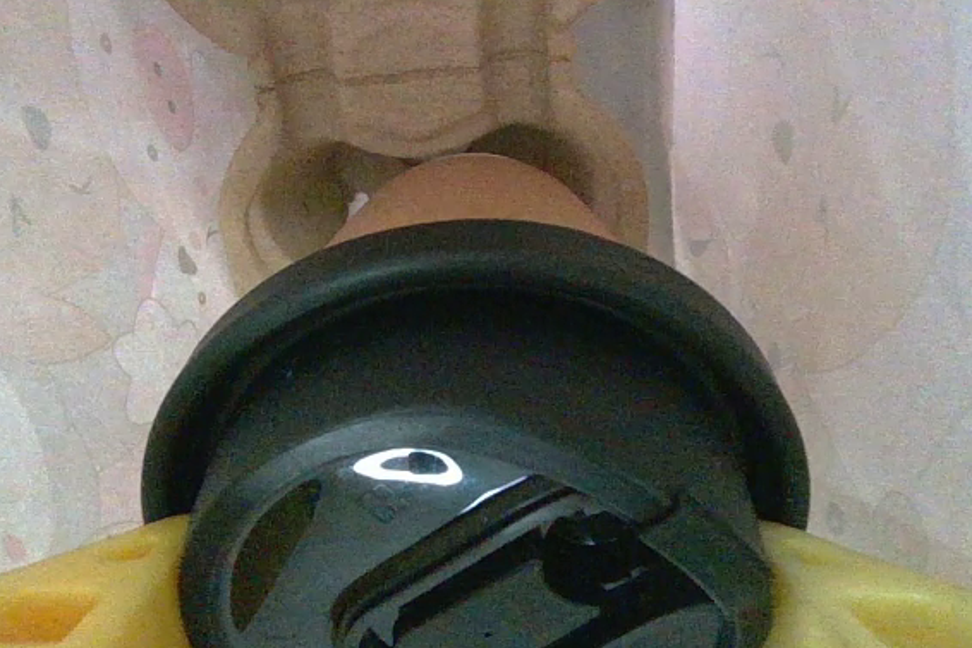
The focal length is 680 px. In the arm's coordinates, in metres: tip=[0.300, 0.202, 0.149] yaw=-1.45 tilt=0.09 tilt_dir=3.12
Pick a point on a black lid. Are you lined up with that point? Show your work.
Black lid: pixel (476, 459)
Spot straight below the gripper: (473, 556)
Offset right in the image ≈ 0.000 m
Offset up in the image ≈ 0.031 m
Image right, in the arm's axes = (cos(yaw), sin(yaw)) = (cos(-1.45), sin(-1.45)) = (0.121, -0.993)
Image up, in the arm's axes = (-sin(yaw), cos(yaw)) = (0.993, 0.121)
Move = offset right * image right + offset up * image up = 0.000 * (0.121, -0.993) + 0.031 * (0.993, 0.121) = (0.031, 0.004) m
Goal = tip + move = (0.300, 0.202) + (0.031, 0.004) = (0.331, 0.206) m
Length of the move = sqrt(0.031^2 + 0.004^2) = 0.031 m
Lined up (within 0.02 m)? 0.031 >= 0.02, so no
